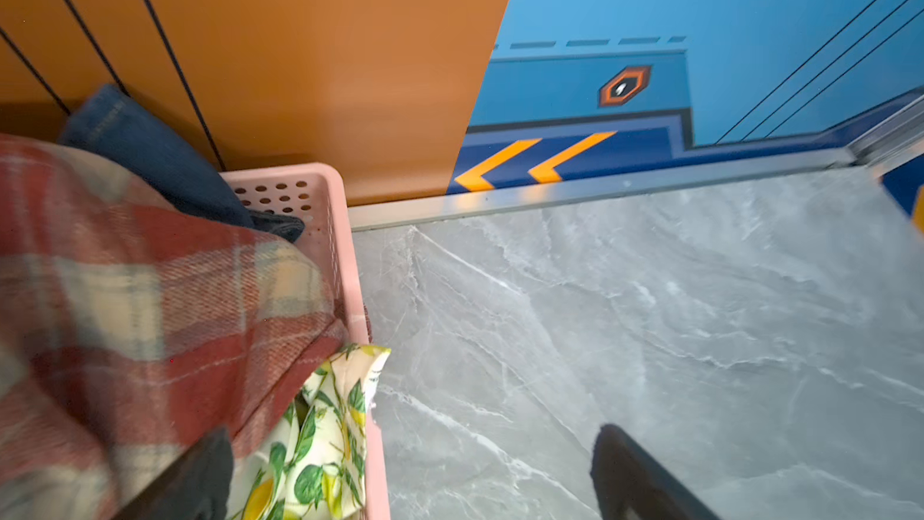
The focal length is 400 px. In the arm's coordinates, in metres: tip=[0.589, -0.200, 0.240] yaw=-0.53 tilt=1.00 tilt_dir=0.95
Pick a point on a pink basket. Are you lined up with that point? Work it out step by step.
Pink basket: at (348, 254)
Where the gripper would land if lowered vertically: (376, 463)
Gap right in the picture ≈ -0.024 m
Gap up in the picture ≈ 0.114 m
Picture right, in the arm's axes = (cos(yaw), sin(yaw)) = (cos(-0.53), sin(-0.53)) = (0.863, -0.506)
Picture up, in the arm's axes = (-sin(yaw), cos(yaw)) = (0.506, 0.863)
Move = gap right × picture right + gap up × picture up = -0.024 × (0.863, -0.506) + 0.114 × (0.506, 0.863) = (0.037, 0.111) m
Goal = tip + move = (0.589, -0.200) + (0.037, 0.111) = (0.626, -0.089) m
Distance to move = √(0.037² + 0.111²) = 0.117 m
Lined up (within 0.02 m)? 0.117 ≥ 0.02, so no
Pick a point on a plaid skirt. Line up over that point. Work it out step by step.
Plaid skirt: at (77, 304)
Where the gripper would land if lowered vertically: (376, 463)
Gap right in the picture ≈ -0.141 m
Gap up in the picture ≈ 0.059 m
Picture right, in the arm's axes = (cos(yaw), sin(yaw)) = (cos(-0.53), sin(-0.53)) = (0.863, -0.506)
Picture up, in the arm's axes = (-sin(yaw), cos(yaw)) = (0.506, 0.863)
Move = gap right × picture right + gap up × picture up = -0.141 × (0.863, -0.506) + 0.059 × (0.506, 0.863) = (-0.092, 0.122) m
Goal = tip + move = (0.589, -0.200) + (-0.092, 0.122) = (0.497, -0.078) m
Distance to move = √((-0.092)² + 0.122²) = 0.153 m
Lined up to begin with (within 0.02 m)? 0.153 ≥ 0.02, so no
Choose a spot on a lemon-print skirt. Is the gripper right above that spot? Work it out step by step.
Lemon-print skirt: at (316, 464)
Where the gripper would land if lowered vertically: (376, 463)
Gap right in the picture ≈ -0.034 m
Gap up in the picture ≈ 0.000 m
Picture right, in the arm's axes = (cos(yaw), sin(yaw)) = (cos(-0.53), sin(-0.53)) = (0.863, -0.506)
Picture up, in the arm's axes = (-sin(yaw), cos(yaw)) = (0.506, 0.863)
Move = gap right × picture right + gap up × picture up = -0.034 × (0.863, -0.506) + 0.000 × (0.506, 0.863) = (-0.029, 0.017) m
Goal = tip + move = (0.589, -0.200) + (-0.029, 0.017) = (0.560, -0.183) m
Distance to move = √((-0.029)² + 0.017²) = 0.034 m
Lined up (within 0.02 m)? 0.034 ≥ 0.02, so no
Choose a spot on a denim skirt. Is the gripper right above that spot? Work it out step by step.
Denim skirt: at (145, 145)
Where the gripper would land if lowered vertically: (376, 463)
Gap right in the picture ≈ -0.145 m
Gap up in the picture ≈ 0.153 m
Picture right, in the arm's axes = (cos(yaw), sin(yaw)) = (cos(-0.53), sin(-0.53)) = (0.863, -0.506)
Picture up, in the arm's axes = (-sin(yaw), cos(yaw)) = (0.506, 0.863)
Move = gap right × picture right + gap up × picture up = -0.145 × (0.863, -0.506) + 0.153 × (0.506, 0.863) = (-0.048, 0.205) m
Goal = tip + move = (0.589, -0.200) + (-0.048, 0.205) = (0.541, 0.005) m
Distance to move = √((-0.048)² + 0.205²) = 0.211 m
Lined up (within 0.02 m)? 0.211 ≥ 0.02, so no
